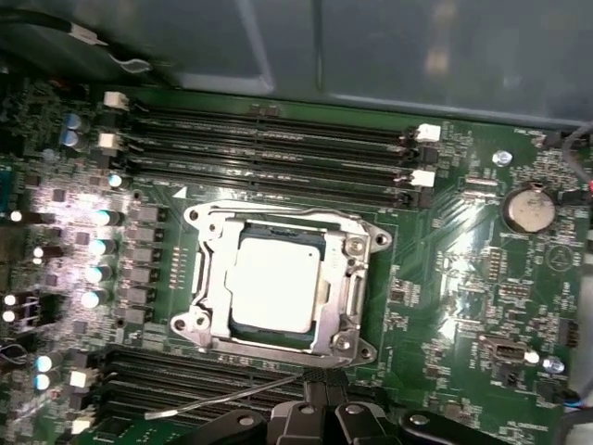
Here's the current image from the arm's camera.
camera depth of the cpu cover at column 215, row 279 - 17.8 centimeters.
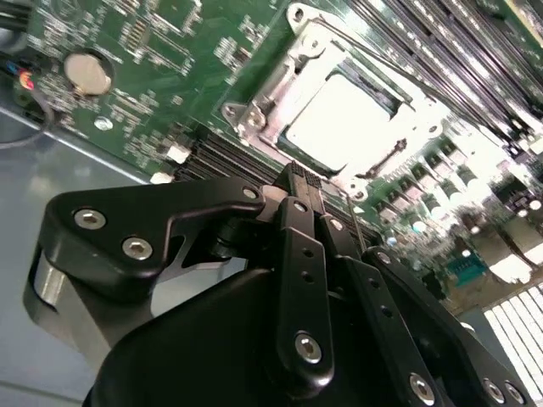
camera depth of the cpu cover at column 276, row 85 - 16.1 centimeters.
